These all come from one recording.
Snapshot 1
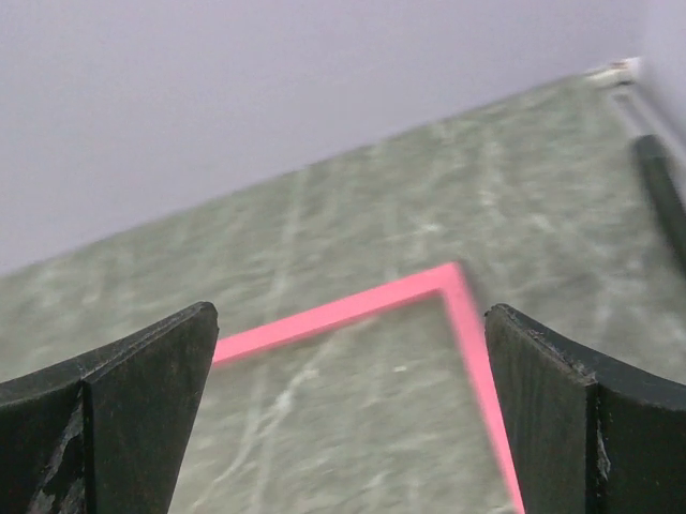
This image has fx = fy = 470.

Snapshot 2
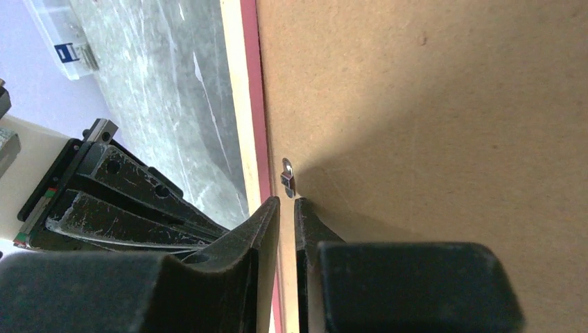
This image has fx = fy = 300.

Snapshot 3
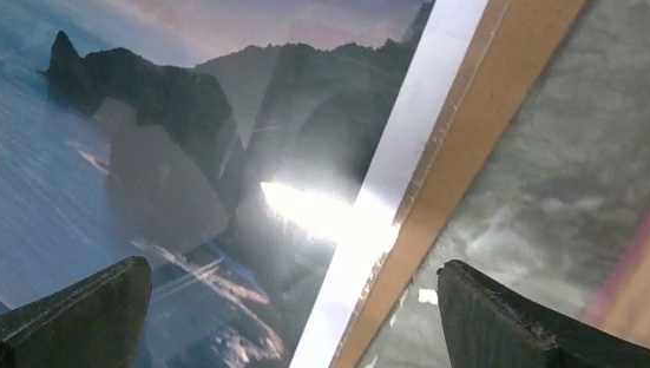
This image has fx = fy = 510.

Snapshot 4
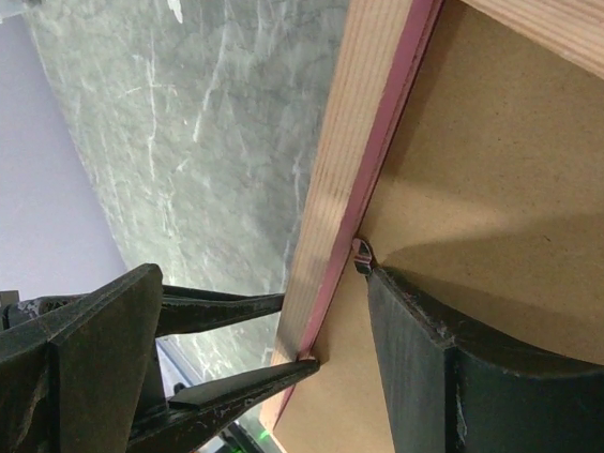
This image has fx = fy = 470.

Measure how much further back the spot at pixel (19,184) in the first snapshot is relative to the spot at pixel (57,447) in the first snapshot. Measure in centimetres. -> about 45.0 cm
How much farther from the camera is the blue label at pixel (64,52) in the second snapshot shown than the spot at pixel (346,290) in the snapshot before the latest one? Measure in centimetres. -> 25.2 cm
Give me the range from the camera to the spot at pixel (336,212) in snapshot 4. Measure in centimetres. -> about 13.9 cm
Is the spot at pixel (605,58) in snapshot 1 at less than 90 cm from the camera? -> yes
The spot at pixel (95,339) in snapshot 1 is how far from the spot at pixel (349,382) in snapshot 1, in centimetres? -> about 29.8 cm
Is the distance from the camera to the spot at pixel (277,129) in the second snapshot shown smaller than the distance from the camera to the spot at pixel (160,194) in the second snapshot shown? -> yes
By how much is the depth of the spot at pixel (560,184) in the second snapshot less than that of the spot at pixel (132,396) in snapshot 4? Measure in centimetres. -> 5.6 cm
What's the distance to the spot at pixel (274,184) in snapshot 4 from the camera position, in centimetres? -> about 20.1 cm
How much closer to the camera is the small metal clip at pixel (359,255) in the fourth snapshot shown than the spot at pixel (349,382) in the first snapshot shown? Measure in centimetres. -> 23.7 cm
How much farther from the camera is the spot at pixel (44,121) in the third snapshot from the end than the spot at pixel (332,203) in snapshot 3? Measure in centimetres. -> 36.5 cm
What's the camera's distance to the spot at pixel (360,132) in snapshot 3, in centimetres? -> about 19.2 cm
